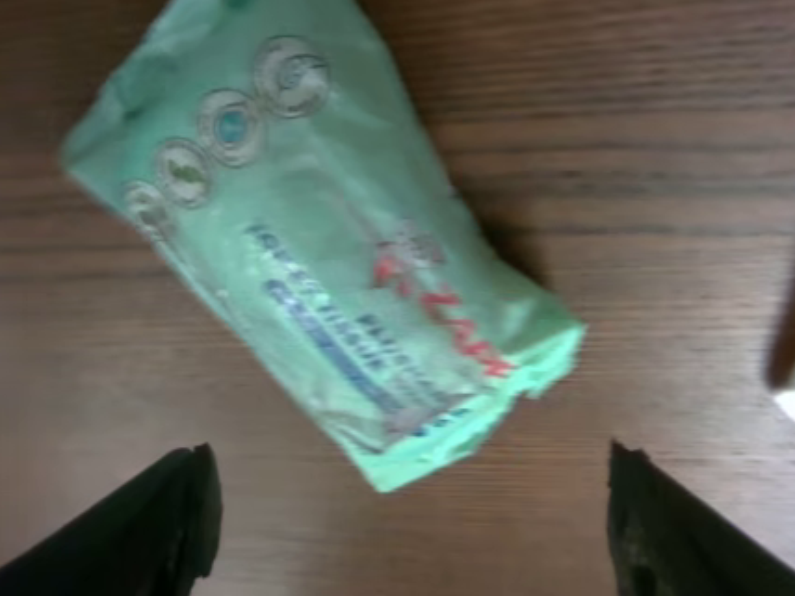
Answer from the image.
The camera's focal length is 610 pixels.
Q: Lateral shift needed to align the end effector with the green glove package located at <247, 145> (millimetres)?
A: I'd say 28 mm left.
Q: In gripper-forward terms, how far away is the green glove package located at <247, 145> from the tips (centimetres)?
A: Roughly 3.9 cm ahead of the tips.
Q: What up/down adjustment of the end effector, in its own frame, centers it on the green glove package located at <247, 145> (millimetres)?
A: Move the gripper 45 mm up.
